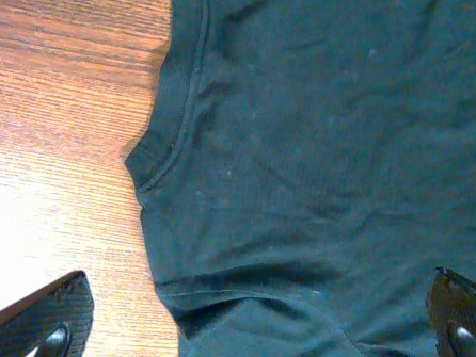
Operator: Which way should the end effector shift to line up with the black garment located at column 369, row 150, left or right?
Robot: Right
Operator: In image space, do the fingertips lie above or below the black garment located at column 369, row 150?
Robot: Below
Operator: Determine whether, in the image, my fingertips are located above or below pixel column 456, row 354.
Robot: Above
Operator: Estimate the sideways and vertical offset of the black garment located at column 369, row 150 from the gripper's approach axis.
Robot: Right by 7.2 cm, then down by 2.1 cm
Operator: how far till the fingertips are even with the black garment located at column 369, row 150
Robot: About 14.3 cm
